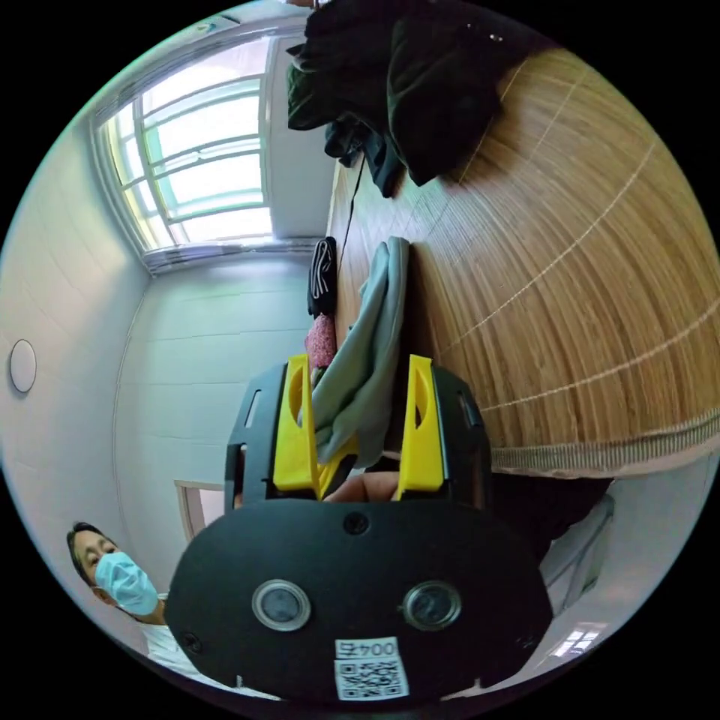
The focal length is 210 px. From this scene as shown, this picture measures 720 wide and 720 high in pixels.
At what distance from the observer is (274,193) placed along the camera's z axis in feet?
5.103

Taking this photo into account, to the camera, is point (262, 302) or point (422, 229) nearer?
point (422, 229)

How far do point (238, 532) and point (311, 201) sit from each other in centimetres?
243.4

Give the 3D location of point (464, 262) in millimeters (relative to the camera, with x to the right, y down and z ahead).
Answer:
(95, -93, 162)

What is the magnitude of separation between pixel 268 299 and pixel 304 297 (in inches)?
15.84

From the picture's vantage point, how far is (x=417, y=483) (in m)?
0.059

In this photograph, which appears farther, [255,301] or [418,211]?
[255,301]

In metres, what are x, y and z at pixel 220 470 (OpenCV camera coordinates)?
(-1.254, 0.942, 1.471)

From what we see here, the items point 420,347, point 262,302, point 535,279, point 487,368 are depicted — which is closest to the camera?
point 535,279

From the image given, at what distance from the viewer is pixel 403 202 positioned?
10.37 inches

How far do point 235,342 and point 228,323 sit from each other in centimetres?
26.0

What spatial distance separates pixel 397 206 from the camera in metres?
0.283

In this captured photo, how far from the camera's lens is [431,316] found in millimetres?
227

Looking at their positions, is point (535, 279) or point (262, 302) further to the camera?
point (262, 302)

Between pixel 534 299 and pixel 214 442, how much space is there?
85.26 inches

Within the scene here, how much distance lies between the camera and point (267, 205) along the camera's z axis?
1675mm

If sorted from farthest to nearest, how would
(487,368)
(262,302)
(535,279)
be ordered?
(262,302)
(487,368)
(535,279)

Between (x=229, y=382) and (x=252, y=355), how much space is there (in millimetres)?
345

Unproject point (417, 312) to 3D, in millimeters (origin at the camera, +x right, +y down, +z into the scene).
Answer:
(74, -68, 258)

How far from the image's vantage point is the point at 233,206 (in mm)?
1644

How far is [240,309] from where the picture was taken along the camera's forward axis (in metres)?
2.032

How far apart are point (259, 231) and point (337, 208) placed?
1.707m

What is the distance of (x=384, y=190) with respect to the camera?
29.6 cm
